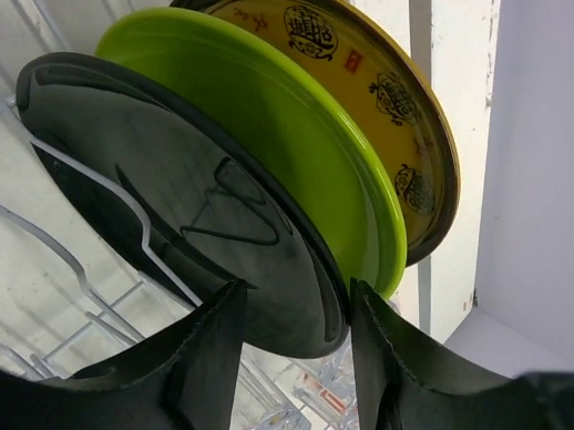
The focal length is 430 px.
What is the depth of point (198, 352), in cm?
9.1
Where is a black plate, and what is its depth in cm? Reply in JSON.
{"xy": [225, 221], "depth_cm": 14.6}
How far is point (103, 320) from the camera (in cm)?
24.8
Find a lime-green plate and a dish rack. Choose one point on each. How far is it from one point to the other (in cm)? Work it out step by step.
Lime-green plate: at (279, 112), depth ≈ 13.5 cm
Dish rack: at (50, 303), depth ≈ 22.1 cm
Offset across the image ≈ 14.5 cm
Depth offset = 22.1 - 13.5 = 8.6 cm
Straight-line distance = √(offset across the image² + depth offset²) = √(14.5² + 8.6²) = 16.9 cm
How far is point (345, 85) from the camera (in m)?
0.17
